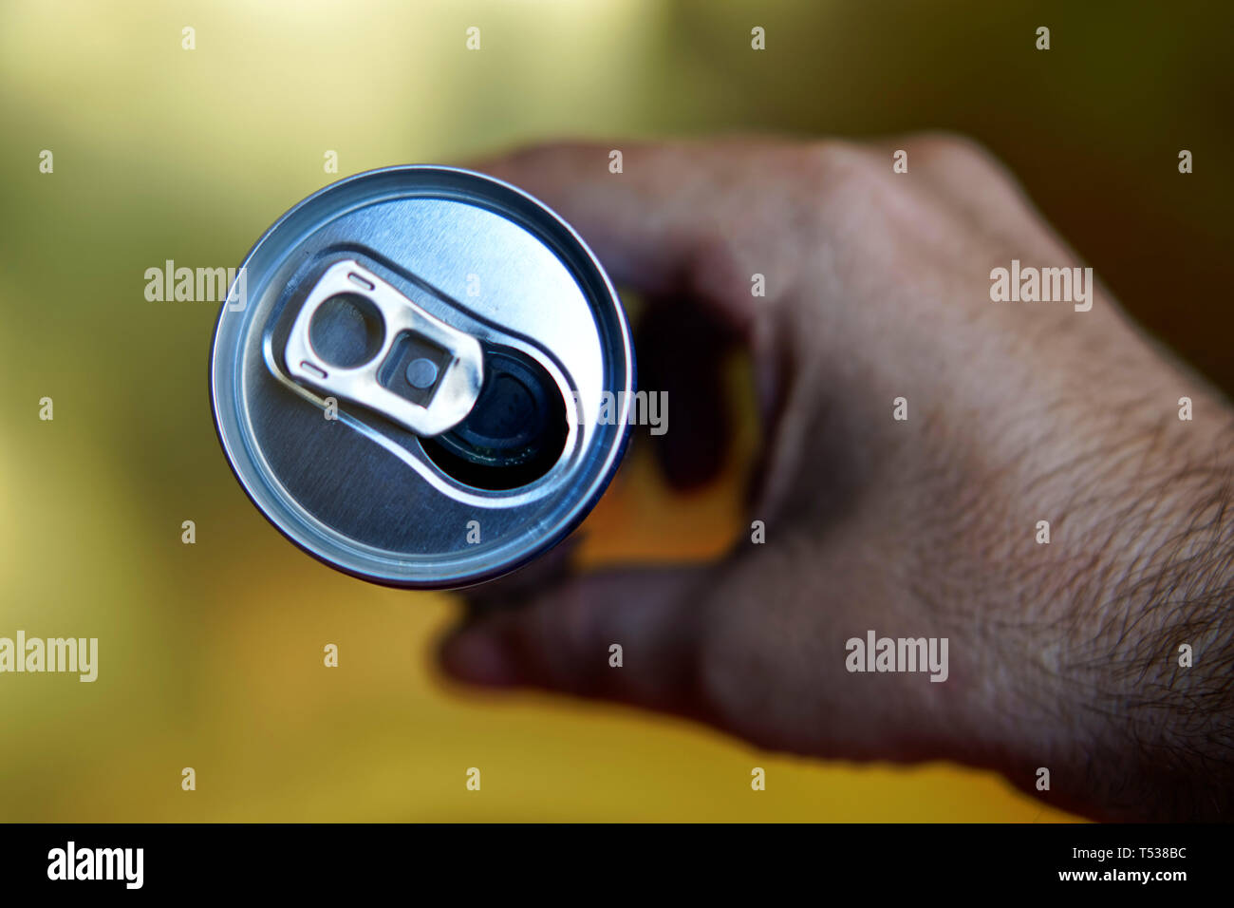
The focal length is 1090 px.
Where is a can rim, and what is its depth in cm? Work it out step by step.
Position in the image: (606, 461)
Edge pixels: (395, 164), (498, 576)
Span in the image = sqrt((498 - 395)**2 + (576 - 164)**2) = 425 px
Actual span ~ 5.3 cm
Depth = focal length * actual span / span in the image = 1090 * 5.3 / 425 = 13.6 cm
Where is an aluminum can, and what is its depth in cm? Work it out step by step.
Position in the image: (420, 377)
Edge pixels: (243, 262), (599, 496)
Span in the image = sqrt((599 - 243)**2 + (496 - 262)**2) = 426 px
Actual span ~ 5.5 cm
Depth = focal length * actual span / span in the image = 1090 * 5.5 / 426 = 14.1 cm
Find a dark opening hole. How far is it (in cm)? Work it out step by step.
Position in the image: (505, 426)
Edge pixels: (467, 484), (543, 368)
Span in the image = sqrt((543 - 467)**2 + (484 - 368)**2) = 139 px
Actual span ~ 1.8 cm
Depth = focal length * actual span / span in the image = 1090 * 1.8 / 139 = 14.1 cm
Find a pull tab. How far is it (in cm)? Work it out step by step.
Position in the image: (383, 351)
Edge pixels: (301, 309), (474, 403)
Span in the image = sqrt((474 - 301)**2 + (403 - 309)**2) = 197 px
Actual span ~ 2.5 cm
Depth = focal length * actual span / span in the image = 1090 * 2.5 / 197 = 13.8 cm
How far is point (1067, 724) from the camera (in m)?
0.18
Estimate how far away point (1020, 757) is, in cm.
18.6
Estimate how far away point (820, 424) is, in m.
0.20
